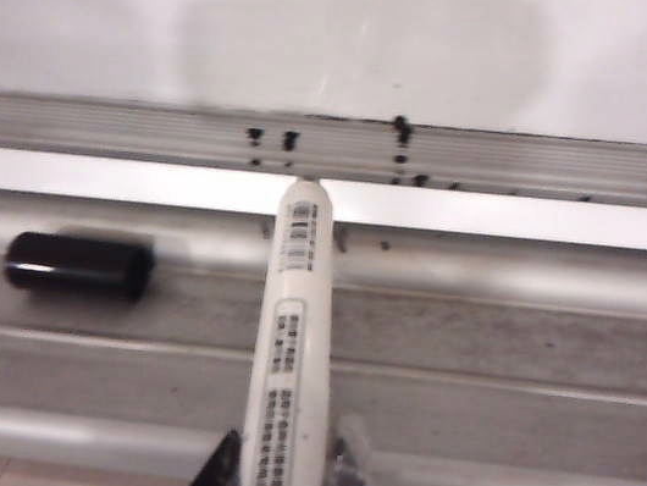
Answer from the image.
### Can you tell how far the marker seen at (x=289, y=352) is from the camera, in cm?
Somewhere near 11.0 cm.

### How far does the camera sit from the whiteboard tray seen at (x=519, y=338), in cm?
That's 14.4 cm.

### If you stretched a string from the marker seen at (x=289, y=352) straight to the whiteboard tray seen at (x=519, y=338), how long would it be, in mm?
Around 67 mm, point to point.

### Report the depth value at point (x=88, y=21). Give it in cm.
Roughly 13.4 cm from the viewpoint.

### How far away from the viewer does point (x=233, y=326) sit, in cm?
Close to 14.5 cm.

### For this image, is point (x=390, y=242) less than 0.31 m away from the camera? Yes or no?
yes

